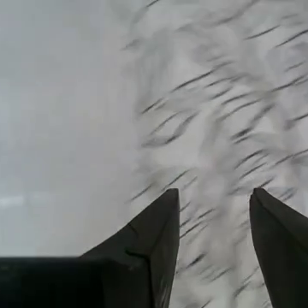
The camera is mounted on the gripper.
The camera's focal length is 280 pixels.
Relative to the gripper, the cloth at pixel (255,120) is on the right.
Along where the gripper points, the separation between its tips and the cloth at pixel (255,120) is 11 cm.
